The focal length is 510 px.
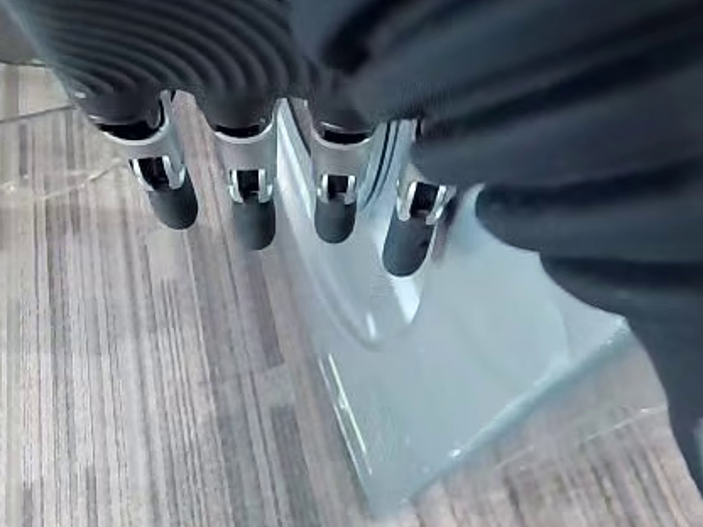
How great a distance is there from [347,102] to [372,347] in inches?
10.73

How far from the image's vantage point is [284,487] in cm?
52.0

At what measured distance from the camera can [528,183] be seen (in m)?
0.07

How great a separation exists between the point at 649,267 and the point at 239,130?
93 millimetres

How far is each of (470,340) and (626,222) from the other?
158 millimetres

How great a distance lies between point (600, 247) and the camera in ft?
0.22

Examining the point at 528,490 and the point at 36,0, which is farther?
the point at 528,490

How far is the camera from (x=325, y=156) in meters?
0.16

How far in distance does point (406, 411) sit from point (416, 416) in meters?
0.02

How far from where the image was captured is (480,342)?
20.8 centimetres

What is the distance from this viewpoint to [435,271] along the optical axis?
0.21 meters

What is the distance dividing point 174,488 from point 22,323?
0.28 metres

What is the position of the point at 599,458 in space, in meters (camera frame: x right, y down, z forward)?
(0.258, 0.203, 0.519)

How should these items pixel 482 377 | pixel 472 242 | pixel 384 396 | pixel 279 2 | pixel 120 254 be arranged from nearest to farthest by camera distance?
pixel 279 2
pixel 472 242
pixel 482 377
pixel 384 396
pixel 120 254

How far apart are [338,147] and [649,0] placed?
0.11m

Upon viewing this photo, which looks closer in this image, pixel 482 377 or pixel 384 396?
pixel 482 377

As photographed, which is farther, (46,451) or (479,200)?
(46,451)

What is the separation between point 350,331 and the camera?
1.312ft

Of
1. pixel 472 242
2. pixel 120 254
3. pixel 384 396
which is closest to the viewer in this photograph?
pixel 472 242

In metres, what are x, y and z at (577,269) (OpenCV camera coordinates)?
(0.033, 0.001, 0.074)

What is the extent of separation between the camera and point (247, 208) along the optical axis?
0.677ft

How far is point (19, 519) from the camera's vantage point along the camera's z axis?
0.52 m

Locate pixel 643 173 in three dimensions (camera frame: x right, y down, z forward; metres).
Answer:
(0.033, -0.010, 0.057)
